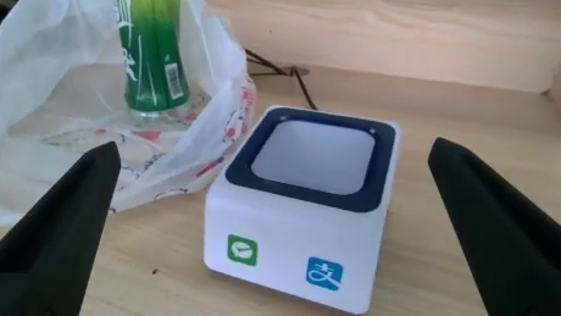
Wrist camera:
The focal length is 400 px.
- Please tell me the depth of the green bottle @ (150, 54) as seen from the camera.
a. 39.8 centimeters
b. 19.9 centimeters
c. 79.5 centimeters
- a
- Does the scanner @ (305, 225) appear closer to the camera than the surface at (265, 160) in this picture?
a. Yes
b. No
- a
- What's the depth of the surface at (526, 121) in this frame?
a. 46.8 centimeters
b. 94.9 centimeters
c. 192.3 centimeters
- a
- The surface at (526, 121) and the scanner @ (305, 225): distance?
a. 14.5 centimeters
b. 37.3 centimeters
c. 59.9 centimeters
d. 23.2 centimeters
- b
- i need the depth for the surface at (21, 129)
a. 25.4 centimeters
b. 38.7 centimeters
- b
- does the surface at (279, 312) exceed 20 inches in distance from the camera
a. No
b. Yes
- a
